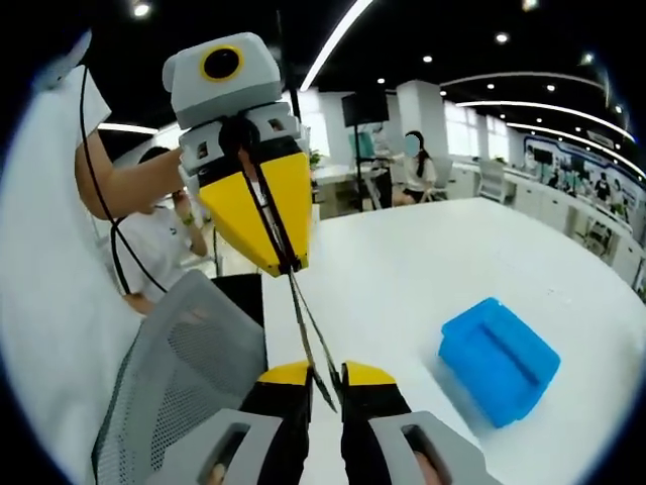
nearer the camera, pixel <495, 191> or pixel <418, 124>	pixel <495, 191>
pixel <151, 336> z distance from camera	0.5 feet
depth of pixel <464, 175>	8.1 feet
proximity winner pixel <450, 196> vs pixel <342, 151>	pixel <450, 196>
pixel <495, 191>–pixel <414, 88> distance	7.7 feet
